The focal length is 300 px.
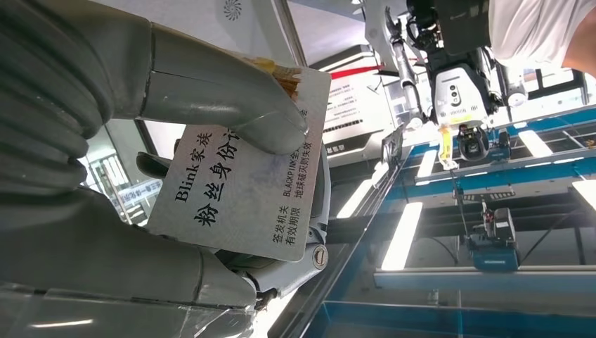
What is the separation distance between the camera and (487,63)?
1.909 meters

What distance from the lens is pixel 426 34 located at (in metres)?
1.917

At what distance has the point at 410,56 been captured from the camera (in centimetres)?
217.9

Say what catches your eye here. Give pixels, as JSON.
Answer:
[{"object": "ID card", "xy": [247, 186]}]
